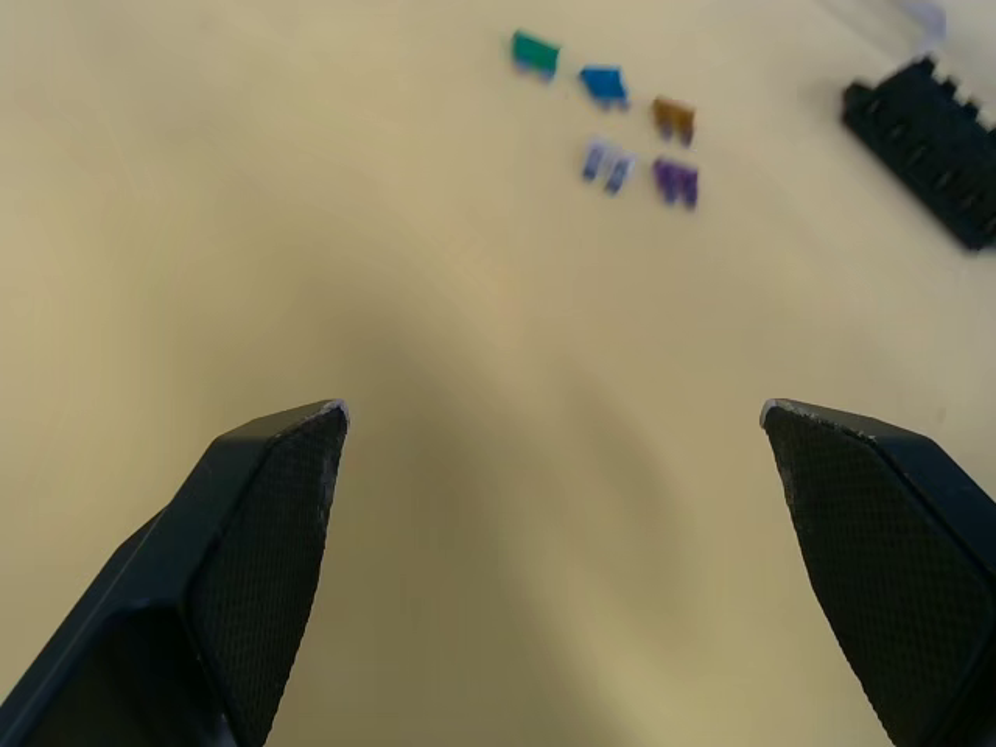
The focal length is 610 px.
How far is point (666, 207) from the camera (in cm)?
22.4
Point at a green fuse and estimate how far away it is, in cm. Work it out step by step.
Location: (531, 53)
Edges: (513, 48), (555, 62)
Apparent size = √((555 − 513)² + (62 − 48)²) = 44 px
True size ≈ 1.7 cm
Distance from the camera = focal length × true size ÷ apparent size = 610 × 1.7 ÷ 44 = 23.6 cm
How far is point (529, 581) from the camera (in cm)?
13.8
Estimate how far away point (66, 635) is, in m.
0.054
